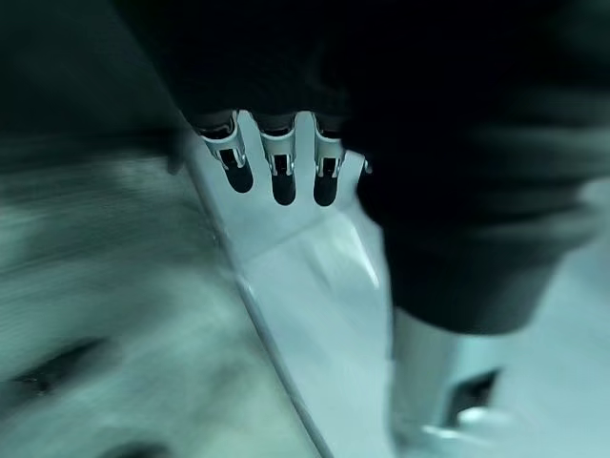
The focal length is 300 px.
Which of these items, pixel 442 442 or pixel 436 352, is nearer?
pixel 436 352

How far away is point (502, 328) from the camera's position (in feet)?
0.368

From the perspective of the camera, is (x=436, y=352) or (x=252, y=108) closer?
(x=252, y=108)

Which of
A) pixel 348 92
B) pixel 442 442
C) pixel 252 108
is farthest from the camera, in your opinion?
pixel 442 442

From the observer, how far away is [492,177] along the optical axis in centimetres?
6.8

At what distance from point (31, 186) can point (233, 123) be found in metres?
0.587

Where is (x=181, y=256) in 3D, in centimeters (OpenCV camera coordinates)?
(-26.8, 2.1, 61.6)

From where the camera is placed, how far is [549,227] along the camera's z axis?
0.251 ft

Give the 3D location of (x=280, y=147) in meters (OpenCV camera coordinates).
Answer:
(-0.015, -0.049, 0.148)

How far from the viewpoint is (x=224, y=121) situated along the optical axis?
110 mm

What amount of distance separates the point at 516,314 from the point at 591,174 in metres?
0.061

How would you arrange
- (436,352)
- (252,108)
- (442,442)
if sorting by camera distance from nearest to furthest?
(252,108) < (436,352) < (442,442)

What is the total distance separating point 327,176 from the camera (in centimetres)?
16.0

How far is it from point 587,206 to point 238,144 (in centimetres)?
12.6

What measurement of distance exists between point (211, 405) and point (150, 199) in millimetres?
429

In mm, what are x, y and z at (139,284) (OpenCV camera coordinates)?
(-325, 73, 565)

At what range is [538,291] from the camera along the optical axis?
0.106 metres

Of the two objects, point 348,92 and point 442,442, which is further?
point 442,442

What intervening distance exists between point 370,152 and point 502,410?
0.394 metres

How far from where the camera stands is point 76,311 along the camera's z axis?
19.98 inches

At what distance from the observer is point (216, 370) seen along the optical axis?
61.4 cm

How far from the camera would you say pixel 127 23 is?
66mm

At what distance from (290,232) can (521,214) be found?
42.8 cm
